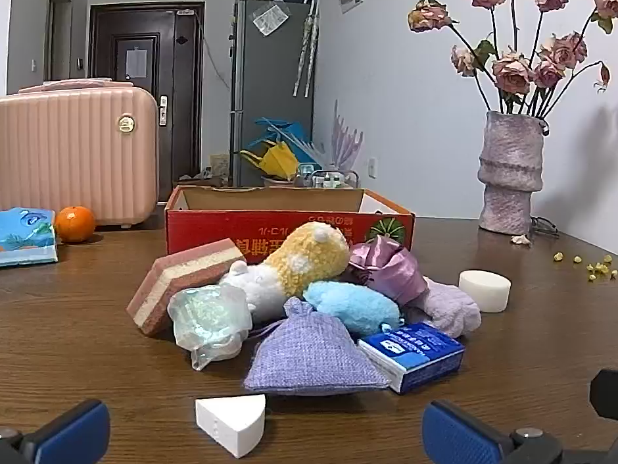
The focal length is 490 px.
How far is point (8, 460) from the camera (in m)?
0.08
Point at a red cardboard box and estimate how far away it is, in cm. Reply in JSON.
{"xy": [255, 219], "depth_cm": 61.9}
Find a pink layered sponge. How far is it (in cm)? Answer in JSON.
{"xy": [200, 266], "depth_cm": 42.2}
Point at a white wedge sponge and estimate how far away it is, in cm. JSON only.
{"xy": [233, 420], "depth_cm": 28.1}
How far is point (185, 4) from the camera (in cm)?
440.9
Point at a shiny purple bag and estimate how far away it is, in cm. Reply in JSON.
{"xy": [379, 263], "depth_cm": 42.9}
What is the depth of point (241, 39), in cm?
306.9
